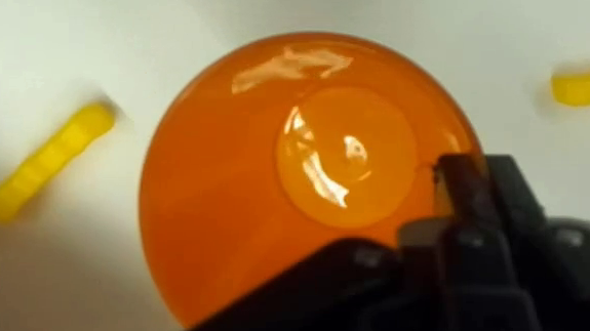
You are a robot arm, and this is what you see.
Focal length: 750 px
The photo places pixel (455, 71) at a depth of 0.285 metres.
In camera coordinates, pixel (18, 76) has a depth of 0.263 metres.
The distance between the camera and pixel (523, 183) comes out to 0.151 metres.
Taking depth into account, pixel (455, 71) and pixel (523, 183) are 0.140 metres apart.
The distance between the lens and pixel (333, 170) is 0.188 metres.
From pixel (318, 142) to pixel (18, 76) it is 0.130 metres.
The distance between the camera and pixel (320, 69) comes out to 0.181 metres.
Relative to the camera, pixel (533, 220) sits at a depth of 0.136 metres.
